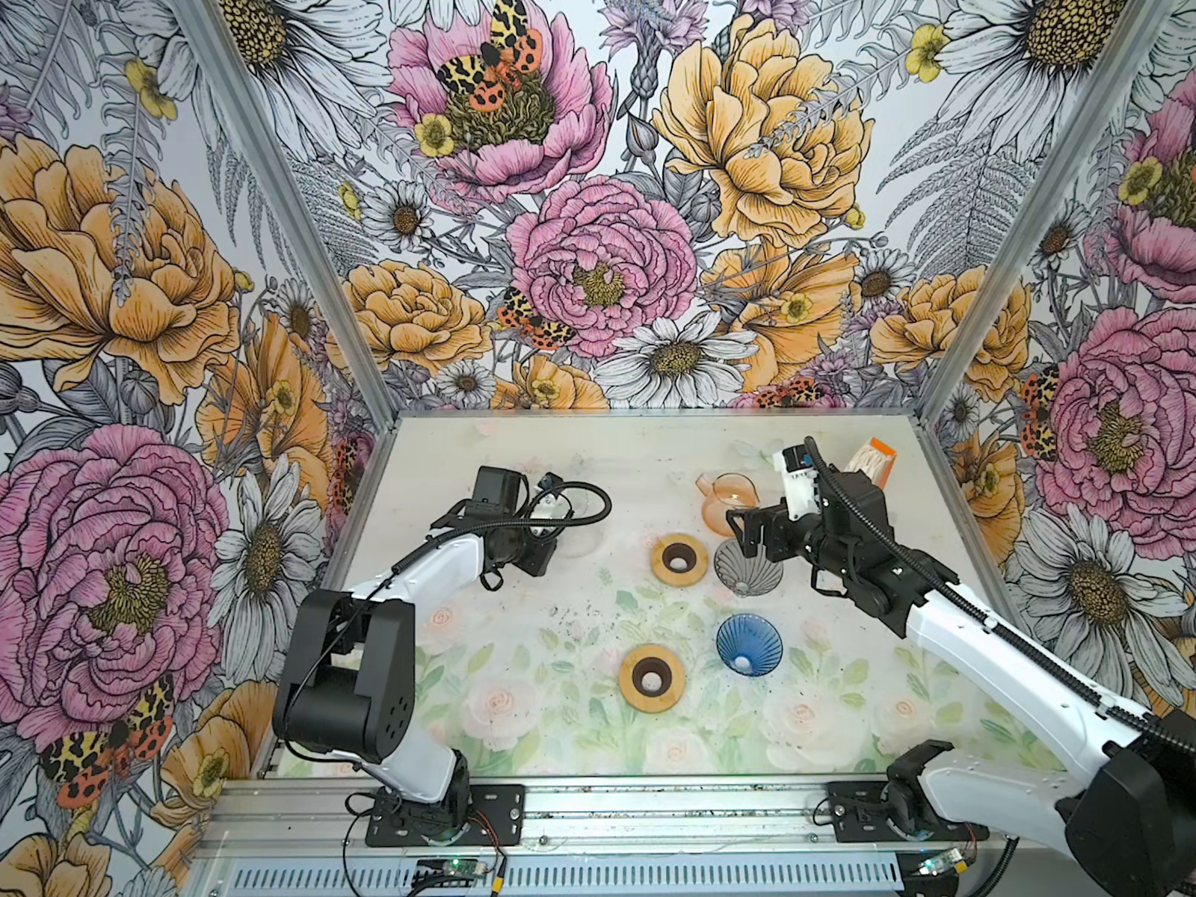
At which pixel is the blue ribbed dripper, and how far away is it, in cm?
(750, 645), 88.3 cm
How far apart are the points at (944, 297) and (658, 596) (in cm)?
77.3
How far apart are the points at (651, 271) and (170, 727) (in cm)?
95.6
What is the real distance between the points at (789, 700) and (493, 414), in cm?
83.7
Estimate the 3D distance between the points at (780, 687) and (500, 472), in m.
0.531
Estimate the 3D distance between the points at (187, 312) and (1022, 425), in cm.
127.3
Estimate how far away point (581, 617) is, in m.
0.939
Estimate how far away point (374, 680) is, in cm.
45.8
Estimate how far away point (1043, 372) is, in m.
0.934
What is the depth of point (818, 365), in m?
1.192
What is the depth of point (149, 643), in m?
0.664
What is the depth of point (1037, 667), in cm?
47.3
